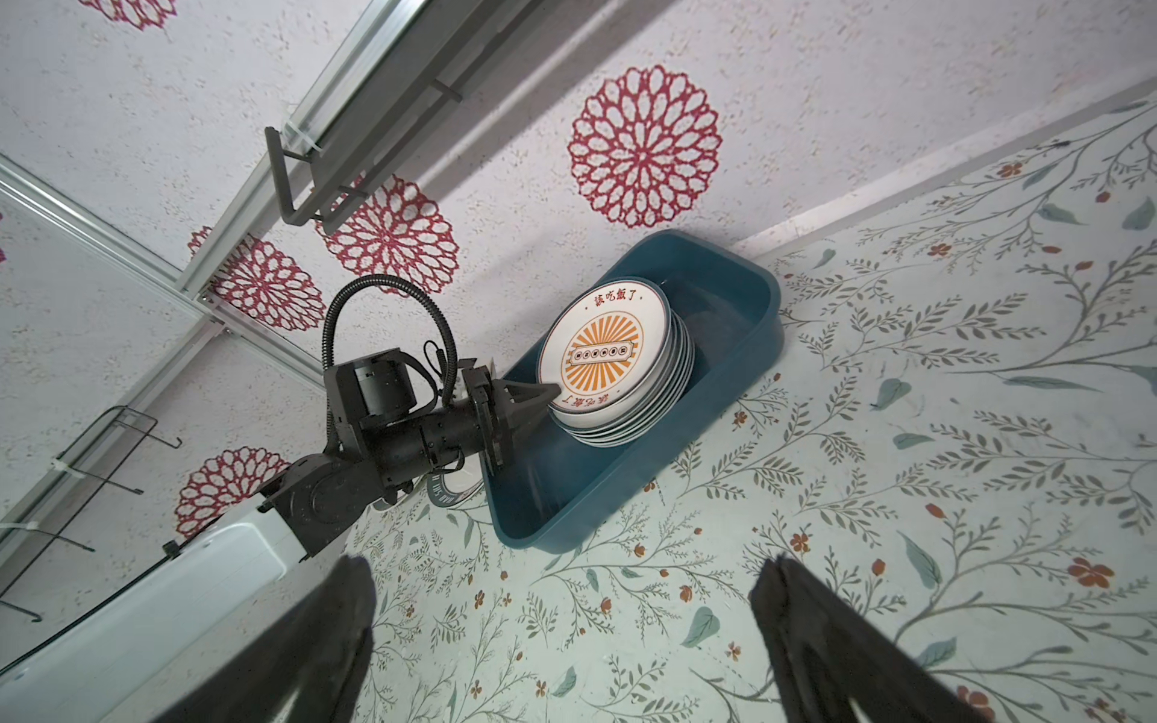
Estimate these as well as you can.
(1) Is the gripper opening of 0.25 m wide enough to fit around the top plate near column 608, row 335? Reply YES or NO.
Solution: YES.
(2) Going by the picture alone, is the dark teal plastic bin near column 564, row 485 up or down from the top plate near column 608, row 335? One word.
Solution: down
